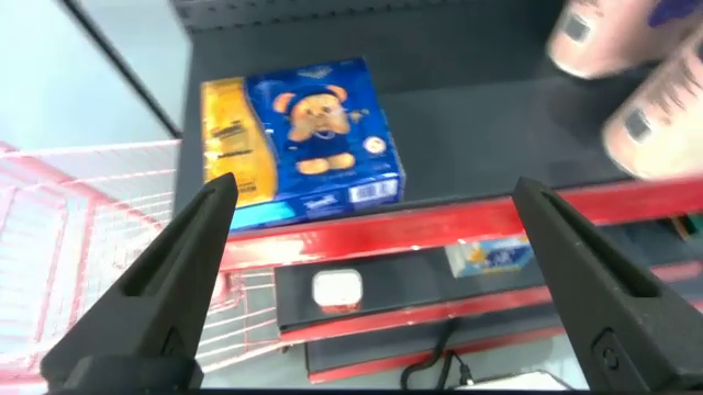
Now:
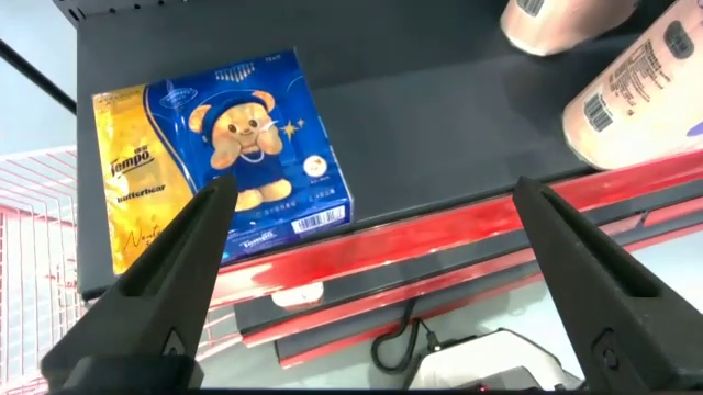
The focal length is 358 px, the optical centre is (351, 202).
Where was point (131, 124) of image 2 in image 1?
[230, 104]
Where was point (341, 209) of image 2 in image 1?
[393, 182]
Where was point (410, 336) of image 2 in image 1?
[442, 369]
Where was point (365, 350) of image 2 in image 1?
[394, 379]
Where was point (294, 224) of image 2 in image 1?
[353, 191]
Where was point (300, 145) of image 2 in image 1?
[365, 129]
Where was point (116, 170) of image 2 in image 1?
[216, 136]
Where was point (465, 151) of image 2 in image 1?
[507, 154]
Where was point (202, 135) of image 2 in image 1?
[285, 115]
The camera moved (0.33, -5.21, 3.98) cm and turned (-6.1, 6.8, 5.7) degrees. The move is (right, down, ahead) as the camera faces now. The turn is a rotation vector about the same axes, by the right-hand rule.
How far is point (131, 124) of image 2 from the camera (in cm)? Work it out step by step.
Same point in image 1: (230, 104)
Lens distortion: small
Corrected for the turn = (230, 104) rotated by (6.1, -6.8, -5.7) degrees = (163, 71)
Disparity in y = 71 - 124 = -53 px
Pixels from centre = 71 - 202 = -131 px
Depth = (focal length * move down - pixels from centre * move ahead) / disparity = (358 * (-5.21) - (-131) * 3.98) / (-53) = (-1865.18 - (-521.38)) / (-53) = -1343.8 / (-53) = 25.4 cm
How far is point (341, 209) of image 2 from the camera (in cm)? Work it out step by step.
Same point in image 1: (393, 182)
Lens distortion: small
Corrected for the turn = (393, 182) rotated by (6.1, -6.8, -5.7) degrees = (346, 142)
Disparity in y = 142 - 209 = -67 px
Pixels from centre = 142 - 202 = -60 px
Depth = (focal length * move down - pixels from centre * move ahead) / disparity = (358 * (-5.21) - (-60) * 3.98) / (-67) = (-1865.18 - (-238.8)) / (-67) = -1626.38 / (-67) = 24.3 cm
